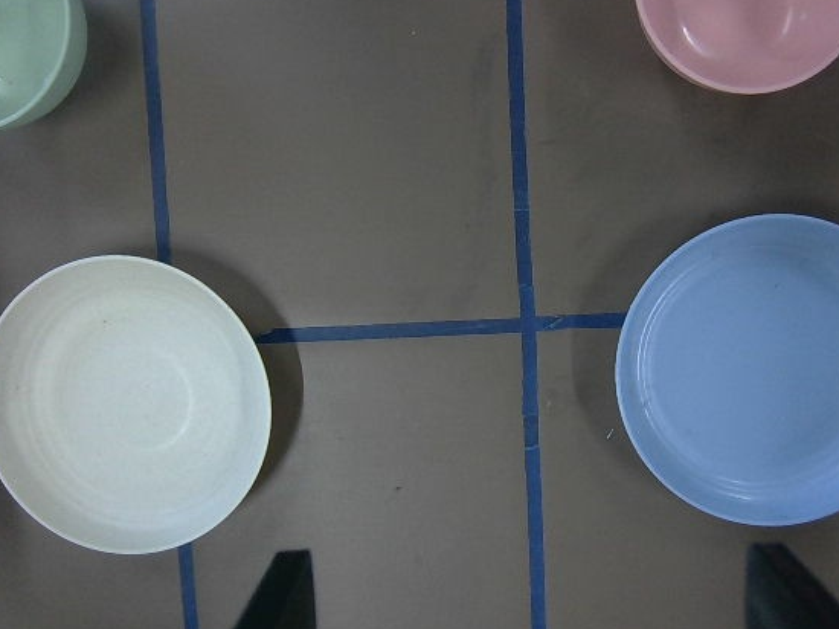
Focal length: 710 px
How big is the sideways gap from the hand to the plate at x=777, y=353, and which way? Right: 18.9 centimetres
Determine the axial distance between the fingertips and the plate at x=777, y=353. 31.3 centimetres
